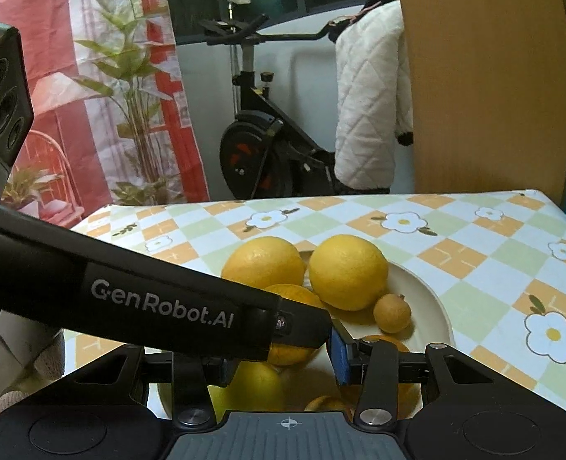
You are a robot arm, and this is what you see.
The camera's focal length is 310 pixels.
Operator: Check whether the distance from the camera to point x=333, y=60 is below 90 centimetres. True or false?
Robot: false
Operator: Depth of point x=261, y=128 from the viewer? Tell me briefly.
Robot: The distance from the camera to point x=261, y=128 is 120.8 centimetres.
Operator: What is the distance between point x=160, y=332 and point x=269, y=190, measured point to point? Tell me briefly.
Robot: As the crow flies, point x=160, y=332 to point x=269, y=190 is 130.1 centimetres.
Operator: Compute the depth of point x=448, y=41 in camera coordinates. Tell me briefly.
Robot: Point x=448, y=41 sits 39.5 centimetres from the camera.
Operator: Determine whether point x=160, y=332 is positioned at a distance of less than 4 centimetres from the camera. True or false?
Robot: false
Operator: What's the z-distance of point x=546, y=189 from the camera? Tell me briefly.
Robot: Point x=546, y=189 lies at roughly 38.2 centimetres from the camera.
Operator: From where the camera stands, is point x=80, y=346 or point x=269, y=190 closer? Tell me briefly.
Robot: From the camera's viewpoint, the closer of point x=80, y=346 and point x=269, y=190 is point x=80, y=346.
